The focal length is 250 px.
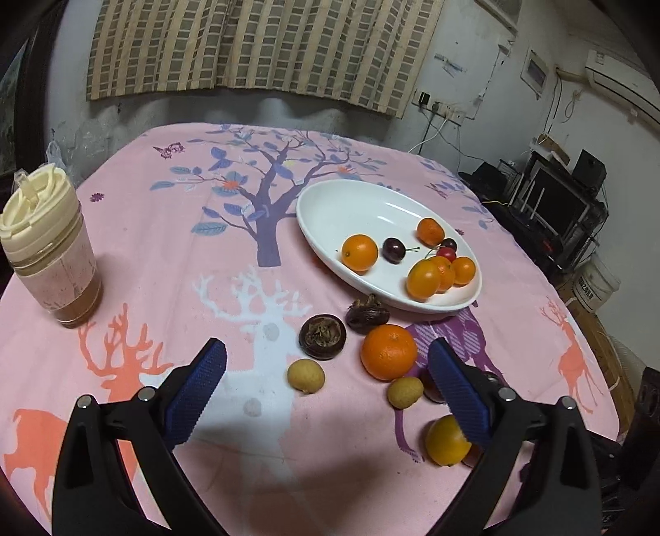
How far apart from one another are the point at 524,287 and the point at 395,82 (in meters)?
0.933

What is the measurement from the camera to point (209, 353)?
0.308ft

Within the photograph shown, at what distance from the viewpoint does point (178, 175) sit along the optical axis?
334 millimetres

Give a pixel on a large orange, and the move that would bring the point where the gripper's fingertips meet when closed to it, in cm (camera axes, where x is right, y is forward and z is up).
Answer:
[389,351], offset (4.7, 4.7, -2.5)

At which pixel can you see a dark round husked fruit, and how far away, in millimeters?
(322, 336), 190 millimeters

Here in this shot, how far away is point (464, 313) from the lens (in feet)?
0.906

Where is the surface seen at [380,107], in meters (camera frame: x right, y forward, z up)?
(0.224, 0.887, 0.685)

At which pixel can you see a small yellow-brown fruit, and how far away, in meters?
(305, 375), 0.163 meters

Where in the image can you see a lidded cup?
(50, 248)

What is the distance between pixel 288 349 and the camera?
0.638 feet

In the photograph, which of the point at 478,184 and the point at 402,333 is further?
the point at 478,184

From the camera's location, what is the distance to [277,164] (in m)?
0.426

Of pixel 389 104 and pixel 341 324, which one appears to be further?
pixel 389 104

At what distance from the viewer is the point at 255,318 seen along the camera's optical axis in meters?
0.206

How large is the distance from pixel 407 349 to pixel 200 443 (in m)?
0.164

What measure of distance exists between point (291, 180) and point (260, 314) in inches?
10.35

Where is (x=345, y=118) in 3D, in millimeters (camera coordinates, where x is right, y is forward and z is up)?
(85, 993, 686)

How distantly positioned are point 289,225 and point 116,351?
23.5 centimetres

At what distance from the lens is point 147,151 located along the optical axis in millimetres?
366

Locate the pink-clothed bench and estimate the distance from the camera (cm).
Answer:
(165, 256), 22.1 cm

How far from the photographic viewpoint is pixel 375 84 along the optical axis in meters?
0.778

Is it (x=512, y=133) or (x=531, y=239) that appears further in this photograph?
(x=512, y=133)
